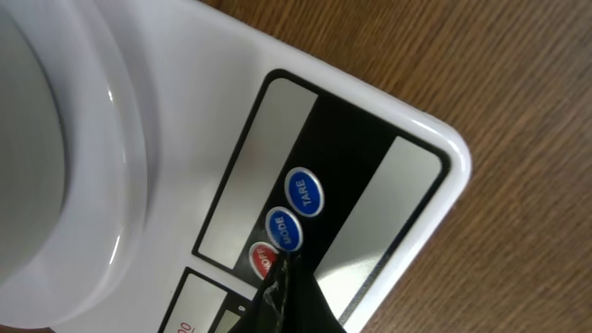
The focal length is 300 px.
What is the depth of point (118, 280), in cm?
11.0
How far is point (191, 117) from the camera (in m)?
0.091
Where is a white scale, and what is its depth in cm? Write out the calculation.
Location: (202, 110)
Opposite edges: (69, 166), (470, 166)
Apparent size = 470 - 69 = 401 px
Real size: about 11.1 cm
Depth = focal length * real size / apparent size = 300 * 11.1 / 401 = 8.3 cm
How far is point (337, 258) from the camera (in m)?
0.093
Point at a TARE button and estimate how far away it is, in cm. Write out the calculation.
Location: (302, 189)
Opposite edges: (295, 167), (312, 216)
Apparent size = sqrt((312 - 295)^2 + (216 - 167)^2) = 52 px
Real size: about 1.6 cm
Depth = focal length * real size / apparent size = 300 * 1.6 / 52 = 9.2 cm
